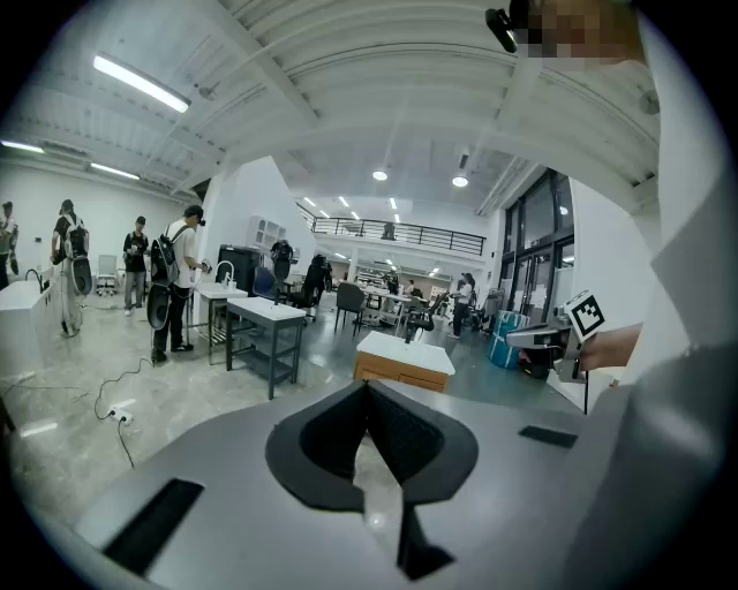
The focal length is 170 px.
Quick one: pixel (509, 285) nearer the lens than pixel (216, 333)? (yes/no)
=> no
How far is pixel (476, 345) from where the picture was taken? Report lengths in m.
=> 3.50
How far back from the lens is pixel (340, 214)? Report lengths in m.
=> 7.06
Is pixel (507, 289) set back farther from the camera than pixel (251, 281)? (yes/no)
=> yes
Measure pixel (216, 333) to pixel (509, 285), straight line. Report lengths in m.
=> 6.78
From the camera, how far is pixel (341, 347)? Report lengths in m.
=> 2.15
